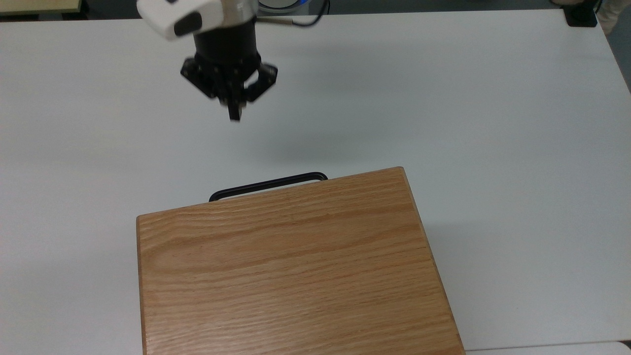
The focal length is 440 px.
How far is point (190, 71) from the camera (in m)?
0.57
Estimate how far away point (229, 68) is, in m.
0.56
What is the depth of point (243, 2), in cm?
47.0
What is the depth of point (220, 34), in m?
0.49
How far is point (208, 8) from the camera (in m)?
0.45
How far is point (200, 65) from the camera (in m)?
0.57
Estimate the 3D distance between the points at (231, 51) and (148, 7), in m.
0.10
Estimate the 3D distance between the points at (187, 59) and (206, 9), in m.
0.14
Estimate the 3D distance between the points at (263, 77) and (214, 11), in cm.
13.4
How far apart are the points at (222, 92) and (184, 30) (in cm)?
14.8
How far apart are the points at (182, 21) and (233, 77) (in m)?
0.12
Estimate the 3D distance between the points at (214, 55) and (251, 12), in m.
0.07
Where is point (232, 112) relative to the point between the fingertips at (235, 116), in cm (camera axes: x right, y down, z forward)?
-0.1, -0.3, -1.9
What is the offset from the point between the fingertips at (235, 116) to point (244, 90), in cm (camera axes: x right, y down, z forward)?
2.0, -2.9, -4.3
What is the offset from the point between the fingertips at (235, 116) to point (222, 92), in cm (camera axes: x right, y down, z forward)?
-0.9, -2.4, -5.2
